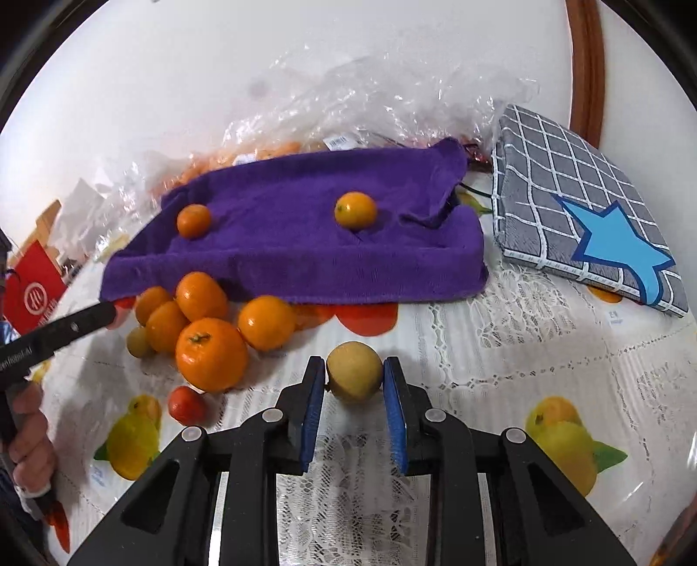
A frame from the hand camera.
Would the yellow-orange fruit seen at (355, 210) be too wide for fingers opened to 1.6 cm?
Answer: yes
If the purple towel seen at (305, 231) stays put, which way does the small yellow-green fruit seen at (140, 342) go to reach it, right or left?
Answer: right
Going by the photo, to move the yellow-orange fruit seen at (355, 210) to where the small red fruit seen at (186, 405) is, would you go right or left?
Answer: left
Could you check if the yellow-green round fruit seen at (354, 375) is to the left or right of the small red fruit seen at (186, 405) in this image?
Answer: right
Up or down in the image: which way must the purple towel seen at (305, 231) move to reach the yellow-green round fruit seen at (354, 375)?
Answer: down
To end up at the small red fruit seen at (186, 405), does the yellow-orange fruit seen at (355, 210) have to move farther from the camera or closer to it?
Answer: closer
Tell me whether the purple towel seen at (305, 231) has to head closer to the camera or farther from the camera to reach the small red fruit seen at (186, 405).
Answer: closer
